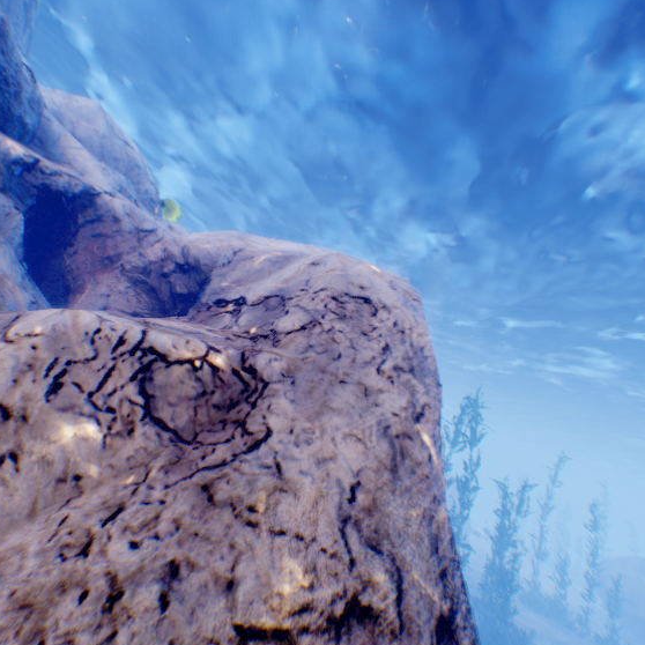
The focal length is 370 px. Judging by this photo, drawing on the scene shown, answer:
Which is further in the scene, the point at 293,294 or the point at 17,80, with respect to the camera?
the point at 17,80

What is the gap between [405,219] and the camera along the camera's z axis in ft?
49.0

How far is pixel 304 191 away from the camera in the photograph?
50.6ft

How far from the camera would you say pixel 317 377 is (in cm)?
271

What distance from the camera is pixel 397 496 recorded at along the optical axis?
7.35 ft

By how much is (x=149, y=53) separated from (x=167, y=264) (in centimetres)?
1038

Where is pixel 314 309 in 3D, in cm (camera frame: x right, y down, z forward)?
(-8, -13, 336)

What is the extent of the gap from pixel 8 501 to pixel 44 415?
17.1 inches

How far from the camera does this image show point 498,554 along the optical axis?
47.3 ft

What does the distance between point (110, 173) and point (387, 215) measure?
36.8 feet

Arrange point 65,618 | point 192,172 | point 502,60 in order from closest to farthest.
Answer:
point 65,618 → point 502,60 → point 192,172

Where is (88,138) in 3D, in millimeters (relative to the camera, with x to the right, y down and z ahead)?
(-4639, -3653, 6973)

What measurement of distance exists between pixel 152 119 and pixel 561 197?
14943mm

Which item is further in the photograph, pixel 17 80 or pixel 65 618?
pixel 17 80

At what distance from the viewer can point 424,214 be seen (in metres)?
14.3

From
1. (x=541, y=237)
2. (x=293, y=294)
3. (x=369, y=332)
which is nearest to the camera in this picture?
(x=369, y=332)

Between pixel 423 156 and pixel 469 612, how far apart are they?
38.7 feet

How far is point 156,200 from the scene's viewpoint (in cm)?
810

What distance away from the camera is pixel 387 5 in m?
7.91

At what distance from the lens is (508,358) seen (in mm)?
25922

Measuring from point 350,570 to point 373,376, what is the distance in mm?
1309

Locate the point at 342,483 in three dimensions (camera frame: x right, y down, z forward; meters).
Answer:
(0.11, 0.90, 2.10)

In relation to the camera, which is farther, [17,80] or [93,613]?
[17,80]
